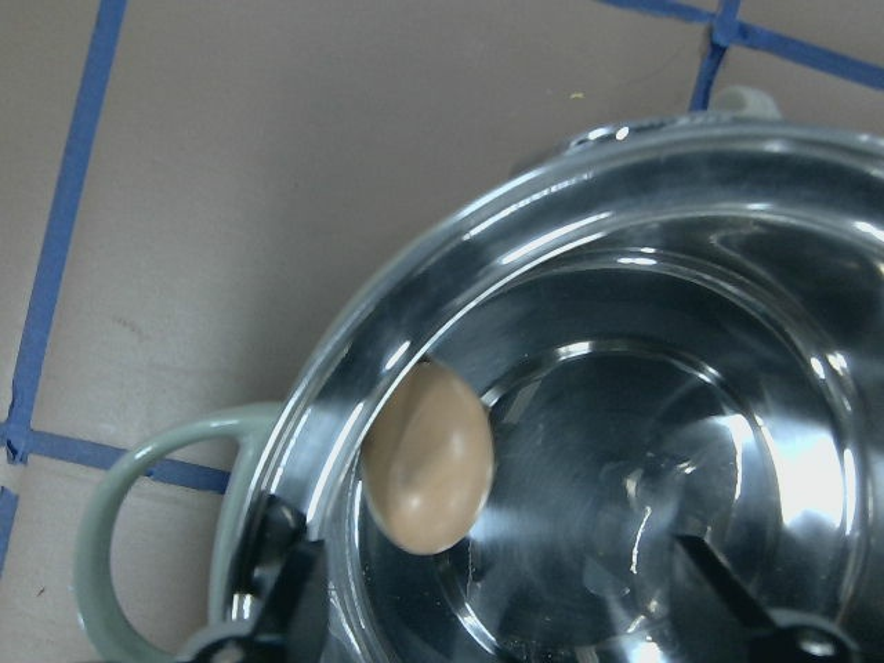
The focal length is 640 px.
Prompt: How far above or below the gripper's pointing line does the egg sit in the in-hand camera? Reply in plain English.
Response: About 0.7 in up.

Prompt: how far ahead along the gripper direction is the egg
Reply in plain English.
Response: 1.5 in ahead.

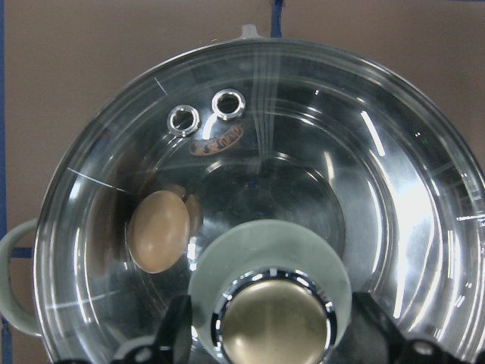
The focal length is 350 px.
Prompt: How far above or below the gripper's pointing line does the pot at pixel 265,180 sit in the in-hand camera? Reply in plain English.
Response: About 1.8 in up.

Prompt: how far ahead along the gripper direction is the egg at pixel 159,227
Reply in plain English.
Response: 3.3 in ahead.

